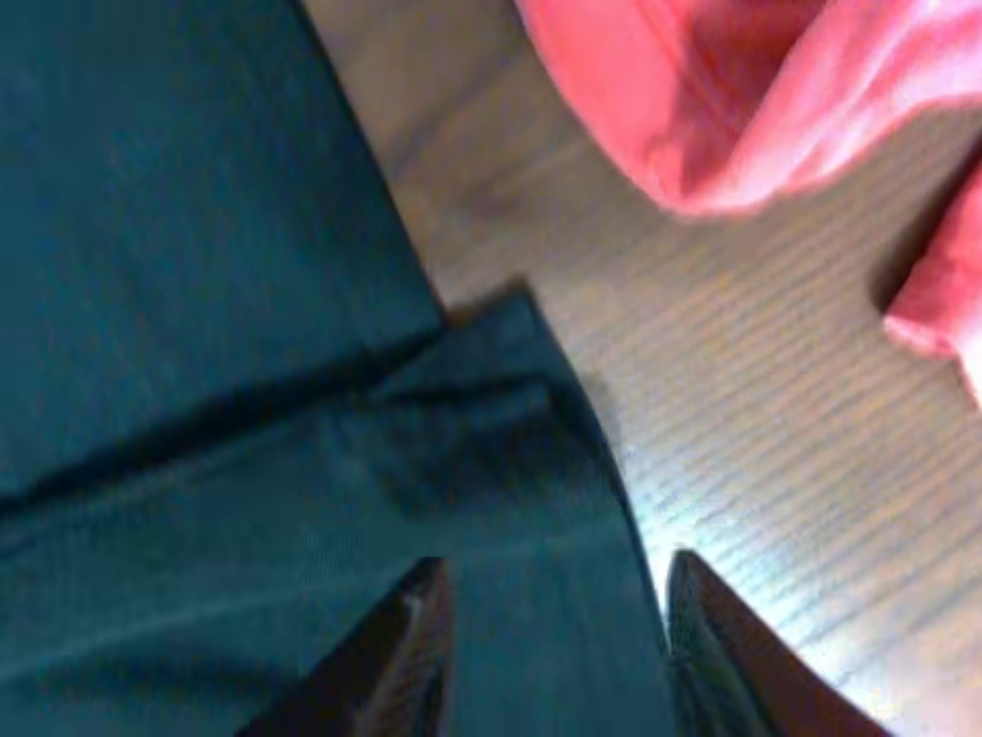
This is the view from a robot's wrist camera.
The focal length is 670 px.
Gripper vs the coral-red garment near (x=970, y=226) in the camera picture: move up or move down to point straight at it?
Move the hand up.
Robot, how far forward along the gripper's pointing direction is the black cloth near (x=150, y=410) from your fingertips?
It's 6.7 centimetres.
which way to nudge the arm for the coral-red garment near (x=970, y=226), left or right
Confirmed: right.
Gripper needs to go left or right to reach the black cloth near (x=150, y=410)?
Going by the photo, left.
